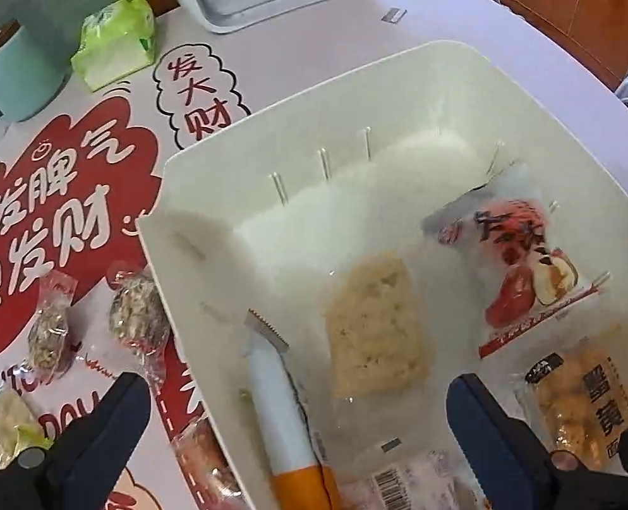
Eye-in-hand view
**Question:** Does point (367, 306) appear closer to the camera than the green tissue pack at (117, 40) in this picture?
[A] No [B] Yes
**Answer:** B

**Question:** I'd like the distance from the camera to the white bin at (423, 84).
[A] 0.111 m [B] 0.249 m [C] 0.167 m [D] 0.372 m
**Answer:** B

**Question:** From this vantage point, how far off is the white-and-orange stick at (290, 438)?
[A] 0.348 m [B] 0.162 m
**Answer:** B

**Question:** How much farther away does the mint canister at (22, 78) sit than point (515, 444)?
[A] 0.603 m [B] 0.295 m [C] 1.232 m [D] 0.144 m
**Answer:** B

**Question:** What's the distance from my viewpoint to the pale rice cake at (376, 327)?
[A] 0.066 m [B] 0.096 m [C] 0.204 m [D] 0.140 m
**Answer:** C

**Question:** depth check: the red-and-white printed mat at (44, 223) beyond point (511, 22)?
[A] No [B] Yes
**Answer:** A

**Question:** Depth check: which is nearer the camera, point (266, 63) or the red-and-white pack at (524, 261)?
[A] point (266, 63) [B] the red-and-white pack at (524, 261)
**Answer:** B

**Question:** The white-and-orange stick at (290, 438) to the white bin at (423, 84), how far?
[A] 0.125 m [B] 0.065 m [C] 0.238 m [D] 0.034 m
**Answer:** C

